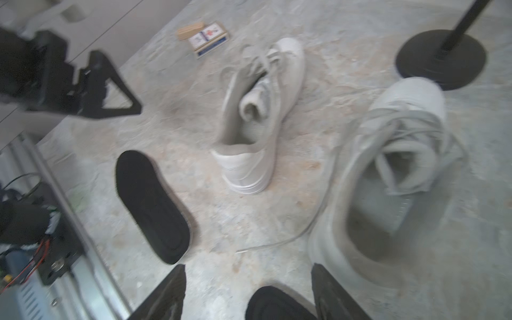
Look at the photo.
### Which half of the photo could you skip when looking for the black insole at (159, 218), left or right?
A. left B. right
B

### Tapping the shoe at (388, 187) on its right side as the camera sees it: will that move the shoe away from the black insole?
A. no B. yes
A

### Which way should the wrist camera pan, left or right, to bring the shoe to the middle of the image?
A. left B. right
B

